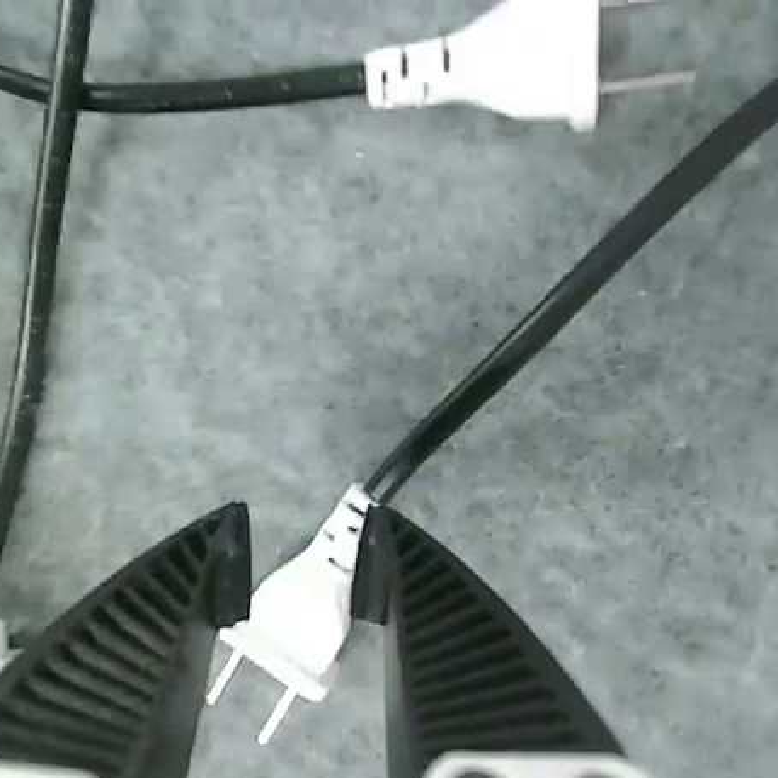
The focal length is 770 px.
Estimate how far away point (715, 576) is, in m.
0.146
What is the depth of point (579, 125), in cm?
13.7
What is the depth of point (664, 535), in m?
0.147
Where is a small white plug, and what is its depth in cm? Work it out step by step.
Location: (297, 617)
Endpoints: (266, 579), (343, 643)
Span in pixels = sqrt((343 - 266)**2 + (643 - 579)**2) = 100 px
Actual span ~ 2.1 cm
Distance = focal length * actual span / span in pixels = 770 * 2.1 / 100 = 16.2 cm
